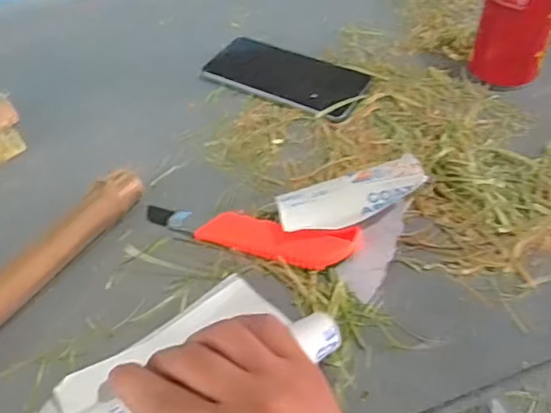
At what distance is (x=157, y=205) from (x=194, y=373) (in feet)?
0.669

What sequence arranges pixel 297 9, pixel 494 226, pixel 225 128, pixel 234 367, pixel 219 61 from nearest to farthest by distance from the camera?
1. pixel 234 367
2. pixel 494 226
3. pixel 225 128
4. pixel 219 61
5. pixel 297 9

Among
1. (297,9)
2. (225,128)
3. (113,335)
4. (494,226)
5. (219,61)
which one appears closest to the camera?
(113,335)

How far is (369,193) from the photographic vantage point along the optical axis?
0.397m

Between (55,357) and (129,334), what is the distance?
0.050 metres

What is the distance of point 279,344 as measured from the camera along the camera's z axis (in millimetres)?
291

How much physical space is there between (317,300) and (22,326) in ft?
0.674

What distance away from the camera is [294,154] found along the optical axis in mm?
479

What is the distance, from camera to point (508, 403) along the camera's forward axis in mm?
1229

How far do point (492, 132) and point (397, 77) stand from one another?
11.0cm

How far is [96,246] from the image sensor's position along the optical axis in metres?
0.414

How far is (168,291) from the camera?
1.281 feet

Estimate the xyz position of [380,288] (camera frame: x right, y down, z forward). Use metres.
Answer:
(0.072, 0.057, 0.383)

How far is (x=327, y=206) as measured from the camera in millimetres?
390

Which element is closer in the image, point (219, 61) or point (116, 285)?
point (116, 285)

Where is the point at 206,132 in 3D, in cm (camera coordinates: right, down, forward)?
(-6.3, -6.8, 50.3)

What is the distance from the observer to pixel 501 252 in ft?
1.304

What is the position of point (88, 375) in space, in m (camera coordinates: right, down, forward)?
(-0.113, 0.102, 0.327)

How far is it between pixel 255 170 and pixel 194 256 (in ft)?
0.332

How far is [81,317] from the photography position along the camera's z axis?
0.376 metres

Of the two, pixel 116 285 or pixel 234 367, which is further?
pixel 116 285

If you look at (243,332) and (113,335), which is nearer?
(243,332)

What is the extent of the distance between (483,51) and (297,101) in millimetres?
177
